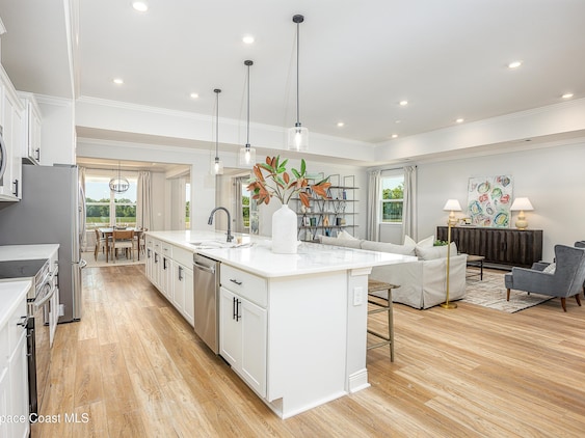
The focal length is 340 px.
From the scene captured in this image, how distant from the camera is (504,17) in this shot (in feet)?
9.99

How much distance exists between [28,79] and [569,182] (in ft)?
26.8

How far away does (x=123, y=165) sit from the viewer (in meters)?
9.99

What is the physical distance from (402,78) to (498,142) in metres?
2.95

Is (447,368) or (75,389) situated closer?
(75,389)

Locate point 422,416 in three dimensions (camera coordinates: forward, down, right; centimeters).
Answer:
(207, 119, 78)

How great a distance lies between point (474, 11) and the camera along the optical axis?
2956 mm

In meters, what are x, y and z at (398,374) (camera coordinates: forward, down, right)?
(2.60, 1.18, 0.80)

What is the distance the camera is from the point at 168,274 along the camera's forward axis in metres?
4.05

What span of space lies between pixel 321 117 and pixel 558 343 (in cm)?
463

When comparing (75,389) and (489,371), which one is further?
(489,371)

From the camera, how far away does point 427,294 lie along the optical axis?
423 centimetres

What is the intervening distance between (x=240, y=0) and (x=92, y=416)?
10.4ft

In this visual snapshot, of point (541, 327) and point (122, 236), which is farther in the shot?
point (122, 236)

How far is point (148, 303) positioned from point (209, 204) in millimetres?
3075

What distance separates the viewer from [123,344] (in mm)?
3082

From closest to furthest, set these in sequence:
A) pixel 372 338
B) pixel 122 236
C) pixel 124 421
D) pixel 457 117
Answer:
pixel 124 421, pixel 372 338, pixel 457 117, pixel 122 236

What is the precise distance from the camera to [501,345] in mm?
3188

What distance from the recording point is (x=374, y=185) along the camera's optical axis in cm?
945

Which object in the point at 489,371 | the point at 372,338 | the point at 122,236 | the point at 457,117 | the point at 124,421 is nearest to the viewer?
the point at 124,421

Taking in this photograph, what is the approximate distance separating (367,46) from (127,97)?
3595mm

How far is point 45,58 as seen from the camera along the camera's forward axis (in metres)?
2.90

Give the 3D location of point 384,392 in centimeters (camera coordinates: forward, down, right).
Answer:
(233, 118, 63)
